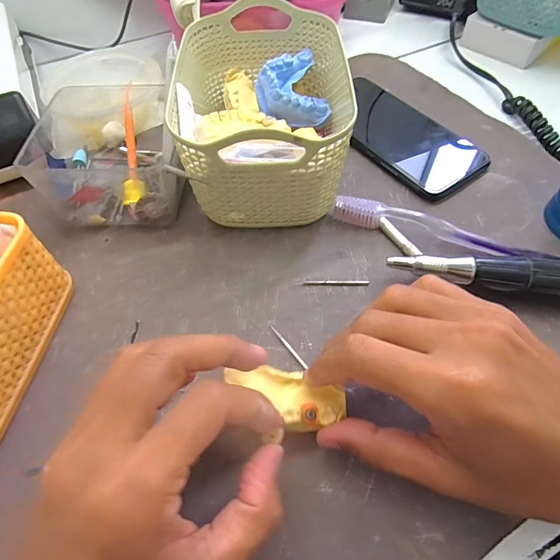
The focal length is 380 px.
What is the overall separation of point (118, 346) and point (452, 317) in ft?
0.626

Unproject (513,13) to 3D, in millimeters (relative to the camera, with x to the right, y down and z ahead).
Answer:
(230, -263, 377)

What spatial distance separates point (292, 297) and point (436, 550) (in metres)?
0.153

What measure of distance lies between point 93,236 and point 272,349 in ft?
0.536

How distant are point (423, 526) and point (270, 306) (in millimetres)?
144

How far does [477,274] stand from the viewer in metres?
0.238

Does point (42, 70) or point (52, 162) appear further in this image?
point (42, 70)

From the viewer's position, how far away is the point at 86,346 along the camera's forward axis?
0.240 meters

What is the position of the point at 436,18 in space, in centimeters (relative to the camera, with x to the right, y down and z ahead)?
(18.5, -30.9, 45.1)

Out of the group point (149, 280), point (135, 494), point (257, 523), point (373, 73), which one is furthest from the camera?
point (373, 73)

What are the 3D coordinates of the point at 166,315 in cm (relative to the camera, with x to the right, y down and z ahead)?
(-7.4, 2.3, 24.9)

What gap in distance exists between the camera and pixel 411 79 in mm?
391

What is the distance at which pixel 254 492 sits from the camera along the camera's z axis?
6.03 inches

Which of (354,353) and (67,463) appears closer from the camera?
(67,463)

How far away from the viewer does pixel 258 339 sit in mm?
241

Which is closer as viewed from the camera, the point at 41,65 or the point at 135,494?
the point at 135,494

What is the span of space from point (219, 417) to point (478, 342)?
0.102 m

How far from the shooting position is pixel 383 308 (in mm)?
186

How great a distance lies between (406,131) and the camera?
345mm

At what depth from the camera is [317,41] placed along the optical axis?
0.315 metres

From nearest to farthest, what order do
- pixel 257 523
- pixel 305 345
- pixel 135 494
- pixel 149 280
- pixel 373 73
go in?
pixel 135 494 → pixel 257 523 → pixel 305 345 → pixel 149 280 → pixel 373 73

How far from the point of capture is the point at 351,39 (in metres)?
0.511

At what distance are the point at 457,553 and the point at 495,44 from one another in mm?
465
